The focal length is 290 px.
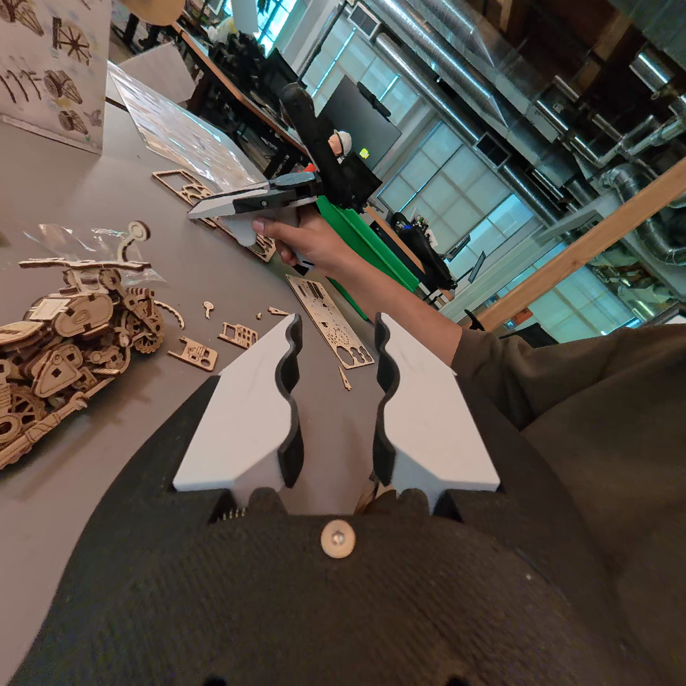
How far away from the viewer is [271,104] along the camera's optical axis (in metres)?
2.488

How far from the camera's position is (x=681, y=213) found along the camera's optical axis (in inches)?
106.34

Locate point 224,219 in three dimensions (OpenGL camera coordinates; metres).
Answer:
(-0.141, 0.147, -0.343)

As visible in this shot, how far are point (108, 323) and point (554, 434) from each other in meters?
0.371

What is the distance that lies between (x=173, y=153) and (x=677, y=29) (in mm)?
2874

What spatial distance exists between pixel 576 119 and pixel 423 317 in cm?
469.5

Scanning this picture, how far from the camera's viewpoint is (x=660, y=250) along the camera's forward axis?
2947mm

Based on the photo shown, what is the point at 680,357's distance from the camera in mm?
255

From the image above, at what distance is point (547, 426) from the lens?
291 millimetres

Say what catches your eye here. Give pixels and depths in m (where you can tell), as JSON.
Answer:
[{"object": "green plastic bin", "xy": [371, 248], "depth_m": 0.506}, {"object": "crumpled clear plastic bag", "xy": [93, 241]}, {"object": "tabbed plate", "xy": [194, 354], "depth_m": 0.217}, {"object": "grey table", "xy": [208, 259], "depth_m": 0.315}, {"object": "slotted rectangular plate", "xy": [237, 335], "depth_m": 0.266}]

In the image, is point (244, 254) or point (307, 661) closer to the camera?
point (307, 661)

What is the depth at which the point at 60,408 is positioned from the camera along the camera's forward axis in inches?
4.90

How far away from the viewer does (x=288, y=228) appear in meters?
0.351

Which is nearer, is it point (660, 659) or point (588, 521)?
point (660, 659)

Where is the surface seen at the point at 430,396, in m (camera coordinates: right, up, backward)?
(0.026, -0.016, -0.085)

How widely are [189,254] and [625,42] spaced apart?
166.87 inches

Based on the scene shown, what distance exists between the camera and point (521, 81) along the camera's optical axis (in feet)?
11.120

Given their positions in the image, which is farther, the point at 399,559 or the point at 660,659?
the point at 660,659
